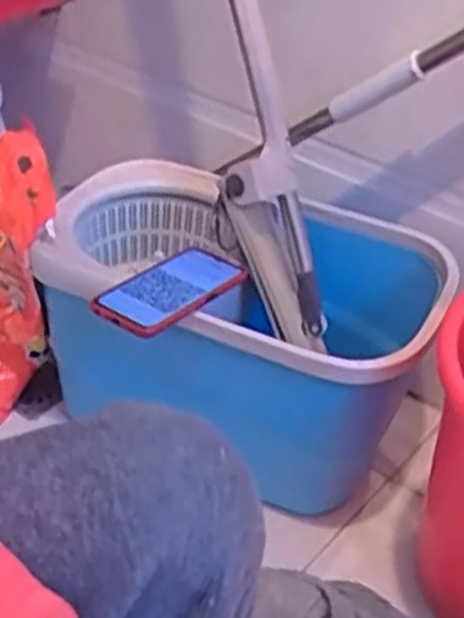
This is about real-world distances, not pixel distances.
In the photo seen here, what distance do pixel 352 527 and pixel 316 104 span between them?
503 mm

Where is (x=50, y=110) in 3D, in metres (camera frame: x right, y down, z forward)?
(-0.289, -0.311, 1.441)

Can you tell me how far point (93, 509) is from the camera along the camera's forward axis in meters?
0.372

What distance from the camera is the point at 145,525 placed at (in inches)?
14.57

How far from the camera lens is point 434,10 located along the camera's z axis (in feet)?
3.656

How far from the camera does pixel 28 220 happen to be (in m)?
1.027

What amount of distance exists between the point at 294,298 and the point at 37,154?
35.5 cm

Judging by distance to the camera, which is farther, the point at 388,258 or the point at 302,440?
the point at 388,258

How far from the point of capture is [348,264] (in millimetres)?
1125

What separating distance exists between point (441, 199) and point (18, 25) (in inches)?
28.32

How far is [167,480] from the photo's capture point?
1.246ft

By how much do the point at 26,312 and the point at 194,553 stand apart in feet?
2.371

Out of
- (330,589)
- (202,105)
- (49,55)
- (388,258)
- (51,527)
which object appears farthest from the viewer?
(49,55)

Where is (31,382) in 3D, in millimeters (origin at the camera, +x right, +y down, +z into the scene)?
(-275, 101, 1194)

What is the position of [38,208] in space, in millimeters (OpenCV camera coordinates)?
(-223, -114, 1027)

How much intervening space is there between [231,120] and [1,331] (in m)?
0.427

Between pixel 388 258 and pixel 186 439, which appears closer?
pixel 186 439

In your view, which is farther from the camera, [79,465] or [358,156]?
[358,156]

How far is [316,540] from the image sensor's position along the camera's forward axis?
3.423 feet

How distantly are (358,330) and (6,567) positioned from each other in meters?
0.866

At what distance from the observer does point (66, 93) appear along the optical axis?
1.421 m

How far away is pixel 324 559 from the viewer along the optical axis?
1.008 m

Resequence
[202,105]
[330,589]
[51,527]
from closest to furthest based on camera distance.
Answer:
[51,527]
[330,589]
[202,105]
